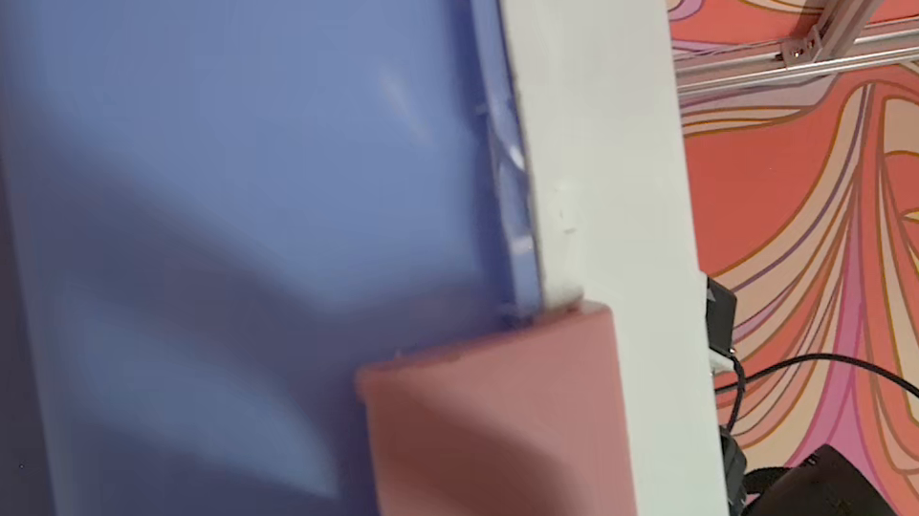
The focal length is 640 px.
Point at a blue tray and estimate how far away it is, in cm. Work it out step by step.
Position in the image: (255, 97)
Edge pixels: (17, 238), (522, 163)
Apparent size = sqrt((522 - 17)^2 + (238 - 163)^2) = 511 px
Physical size ≈ 6.9 cm
Depth = focal length * physical size / apparent size = 640 * 6.9 / 511 = 8.6 cm
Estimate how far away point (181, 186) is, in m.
0.085
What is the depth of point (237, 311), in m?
0.088
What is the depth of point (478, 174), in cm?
10.5
